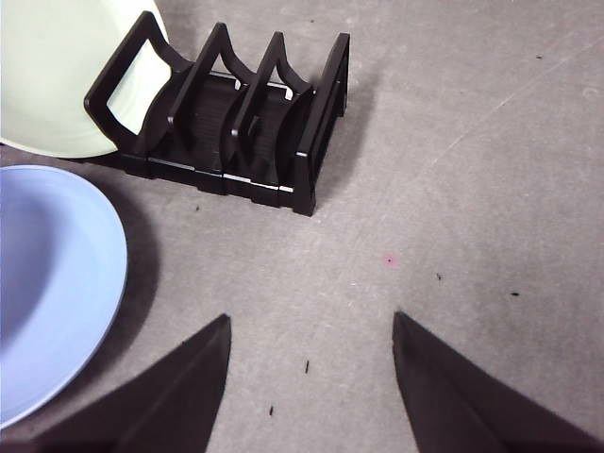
1. Is the spot at <140, 160> nearer the camera than the spot at <406, 66> is? Answer in JSON.
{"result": true}
2. I need to know which of the spot at <545, 346> and the spot at <158, 426> is farther from the camera. Answer in JSON.
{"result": "spot at <545, 346>"}
3. depth from camera for the spot at <232, 78>
[centimetres] Answer in JSON.
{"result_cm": 38.5}
4. Which is nearer in depth, the spot at <359, 426> or the spot at <1, 163>? Answer in JSON.
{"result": "spot at <359, 426>"}
